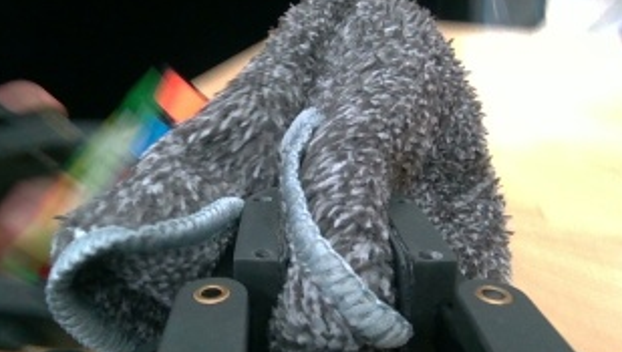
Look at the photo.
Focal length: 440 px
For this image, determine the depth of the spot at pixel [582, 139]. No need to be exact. 0.31 m
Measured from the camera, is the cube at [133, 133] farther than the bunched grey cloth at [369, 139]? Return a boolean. true
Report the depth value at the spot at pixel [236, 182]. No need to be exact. 0.10 m
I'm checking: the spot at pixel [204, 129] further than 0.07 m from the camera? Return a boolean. true
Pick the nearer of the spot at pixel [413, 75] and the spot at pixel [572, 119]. the spot at pixel [413, 75]
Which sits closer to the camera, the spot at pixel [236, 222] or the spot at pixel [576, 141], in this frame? the spot at pixel [236, 222]
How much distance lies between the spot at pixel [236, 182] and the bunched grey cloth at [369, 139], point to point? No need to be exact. 0.03 m
